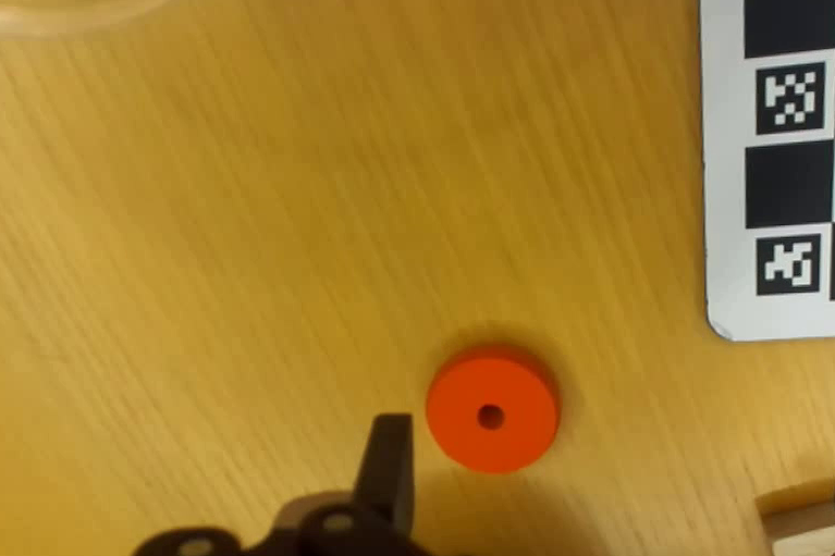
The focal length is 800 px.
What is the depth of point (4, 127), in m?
0.214
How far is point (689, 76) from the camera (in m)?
0.192
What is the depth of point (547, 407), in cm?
21.4
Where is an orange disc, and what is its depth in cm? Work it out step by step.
Position in the image: (492, 395)
Opposite edges: (427, 409), (559, 409)
Apparent span = 559 - 427 = 132 px
Actual span ≈ 3.6 cm
Depth = focal length * actual span / apparent span = 800 * 3.6 / 132 = 21.8 cm
